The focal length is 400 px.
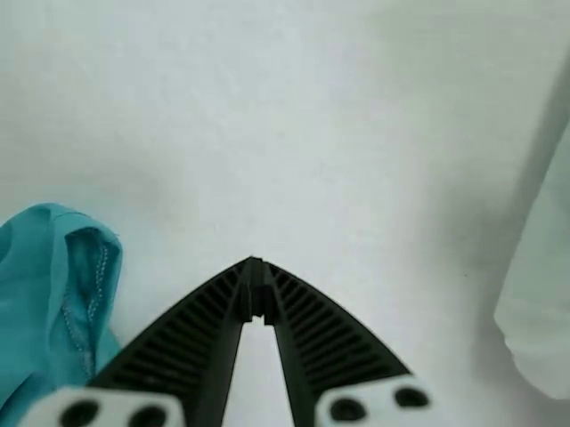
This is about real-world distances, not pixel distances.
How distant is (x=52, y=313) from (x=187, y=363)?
0.098 metres

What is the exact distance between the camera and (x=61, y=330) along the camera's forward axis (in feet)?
0.542

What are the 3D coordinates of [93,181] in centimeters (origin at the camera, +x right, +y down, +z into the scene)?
(-8.5, -1.3, 18.0)

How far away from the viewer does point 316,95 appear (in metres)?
0.167

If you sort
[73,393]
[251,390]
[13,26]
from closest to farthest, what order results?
[73,393] < [13,26] < [251,390]

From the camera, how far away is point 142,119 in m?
0.171

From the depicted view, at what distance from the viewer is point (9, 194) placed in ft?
0.599

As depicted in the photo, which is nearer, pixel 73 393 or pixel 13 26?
pixel 73 393

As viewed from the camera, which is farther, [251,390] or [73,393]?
[251,390]

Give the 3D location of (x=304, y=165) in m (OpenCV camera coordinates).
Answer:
(0.008, -0.021, 0.175)

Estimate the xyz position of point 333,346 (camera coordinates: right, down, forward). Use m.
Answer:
(0.011, 0.030, 0.091)

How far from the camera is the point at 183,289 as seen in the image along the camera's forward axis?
19.4 centimetres

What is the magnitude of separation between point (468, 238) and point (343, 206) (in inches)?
2.33

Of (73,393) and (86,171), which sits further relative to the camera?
(86,171)

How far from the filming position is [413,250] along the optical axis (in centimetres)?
18.5

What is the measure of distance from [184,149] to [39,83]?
0.212 ft

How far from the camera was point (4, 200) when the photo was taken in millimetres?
183

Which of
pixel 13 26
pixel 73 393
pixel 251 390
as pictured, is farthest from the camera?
pixel 251 390

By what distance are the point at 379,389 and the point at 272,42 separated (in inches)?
5.28

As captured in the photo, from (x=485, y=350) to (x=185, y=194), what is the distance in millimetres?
164

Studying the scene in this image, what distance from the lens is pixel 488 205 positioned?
0.178 meters

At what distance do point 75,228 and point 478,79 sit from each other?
16.9 centimetres

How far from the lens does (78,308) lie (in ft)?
0.578
